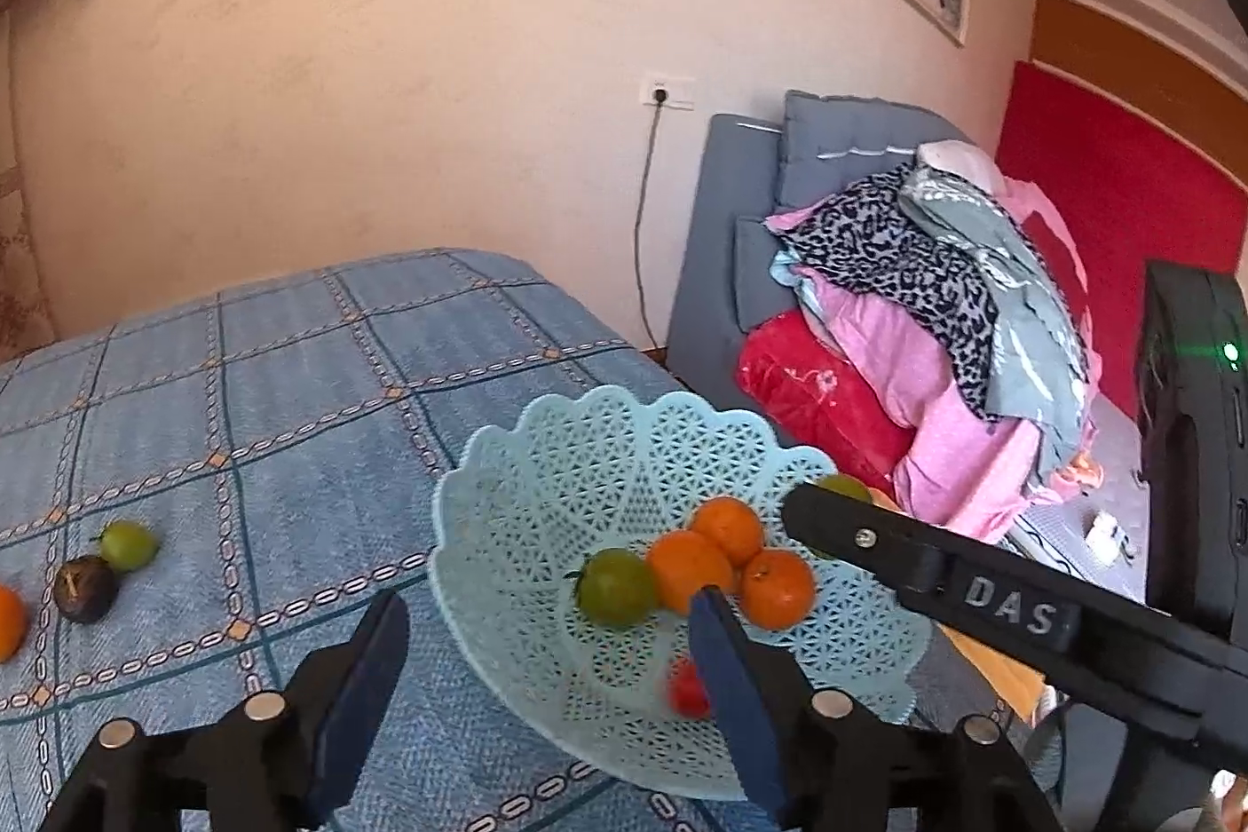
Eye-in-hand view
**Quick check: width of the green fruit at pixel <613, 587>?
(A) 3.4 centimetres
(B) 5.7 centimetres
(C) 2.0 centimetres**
A

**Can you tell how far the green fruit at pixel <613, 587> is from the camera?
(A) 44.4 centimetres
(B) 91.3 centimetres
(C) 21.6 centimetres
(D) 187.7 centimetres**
C

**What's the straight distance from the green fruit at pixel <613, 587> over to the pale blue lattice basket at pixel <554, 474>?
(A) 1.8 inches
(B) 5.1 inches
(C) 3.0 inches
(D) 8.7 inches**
C

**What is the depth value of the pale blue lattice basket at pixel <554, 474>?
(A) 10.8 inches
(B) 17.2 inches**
A

